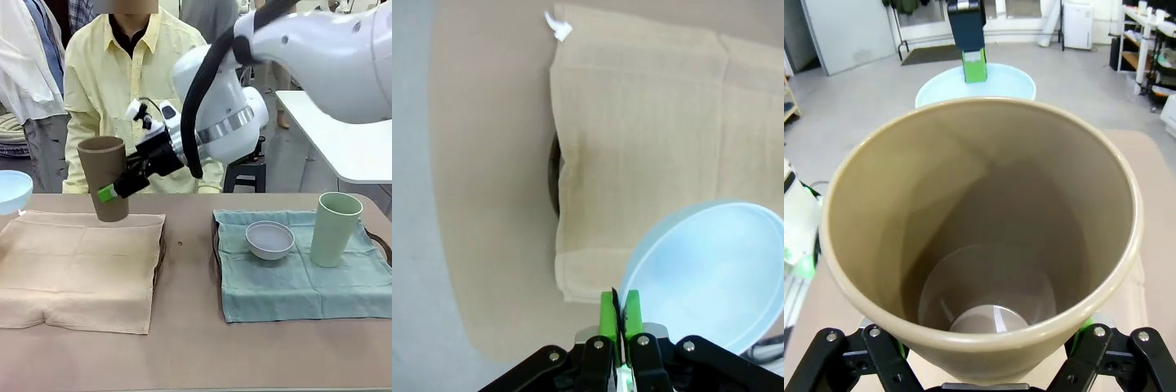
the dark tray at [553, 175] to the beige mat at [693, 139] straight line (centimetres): 16.8
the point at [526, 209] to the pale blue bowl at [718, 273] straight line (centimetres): 25.3
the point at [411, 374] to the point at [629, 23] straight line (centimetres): 233.0
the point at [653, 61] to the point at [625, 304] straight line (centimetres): 27.1
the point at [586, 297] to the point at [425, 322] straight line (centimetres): 150.7
